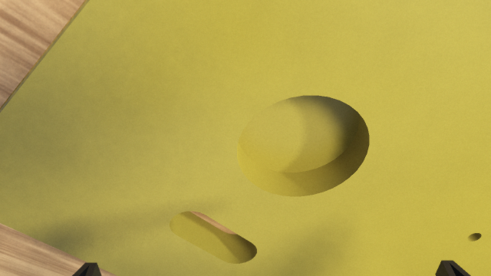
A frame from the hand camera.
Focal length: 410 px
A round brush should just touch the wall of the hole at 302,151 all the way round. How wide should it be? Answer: ~4 centimetres
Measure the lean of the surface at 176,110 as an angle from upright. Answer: ~90 deg
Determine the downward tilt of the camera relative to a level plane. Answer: ~51 deg
